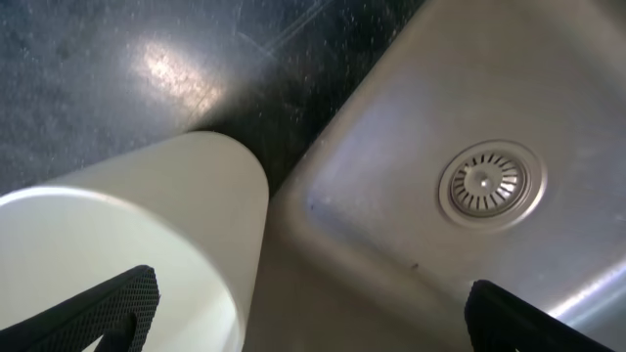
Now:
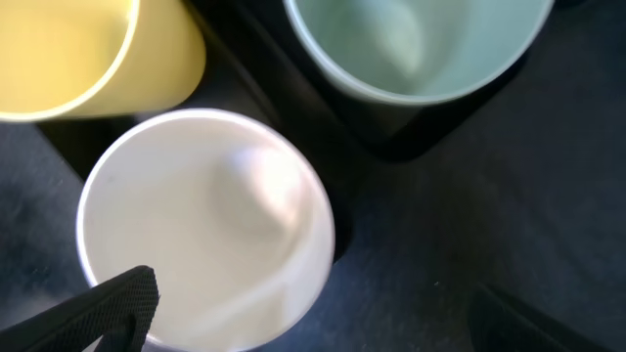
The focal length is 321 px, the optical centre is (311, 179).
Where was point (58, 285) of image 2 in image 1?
out of view
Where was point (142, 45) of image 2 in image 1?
moved
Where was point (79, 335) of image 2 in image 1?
on the gripper
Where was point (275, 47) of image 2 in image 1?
out of view
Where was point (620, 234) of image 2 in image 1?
out of view
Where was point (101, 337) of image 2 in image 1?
on the gripper
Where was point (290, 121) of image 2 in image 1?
out of view
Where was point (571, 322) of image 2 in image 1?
out of view
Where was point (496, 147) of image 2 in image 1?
out of view
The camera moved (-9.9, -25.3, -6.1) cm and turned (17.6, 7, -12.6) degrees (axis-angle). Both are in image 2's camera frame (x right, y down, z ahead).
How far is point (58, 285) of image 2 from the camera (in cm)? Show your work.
Match in image 1: out of view, so can't triangulate
Depth ≈ 18.0 cm
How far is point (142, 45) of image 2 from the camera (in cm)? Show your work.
Match in image 1: it moved, so can't triangulate
Depth ≈ 9.0 cm
